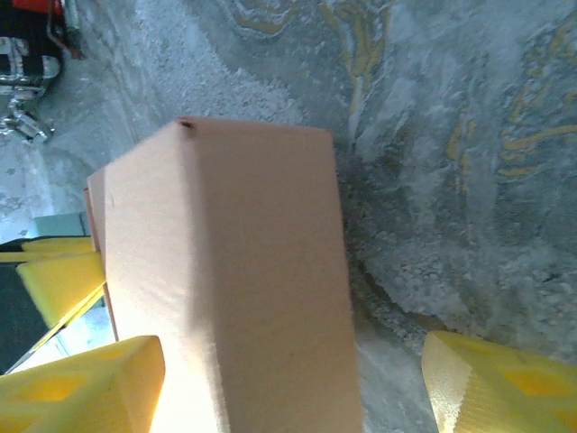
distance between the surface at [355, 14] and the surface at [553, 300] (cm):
8.9
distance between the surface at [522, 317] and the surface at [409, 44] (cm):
7.3
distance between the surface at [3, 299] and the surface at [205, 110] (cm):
13.6
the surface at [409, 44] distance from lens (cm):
9.0
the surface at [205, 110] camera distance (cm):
16.4
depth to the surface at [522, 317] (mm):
82
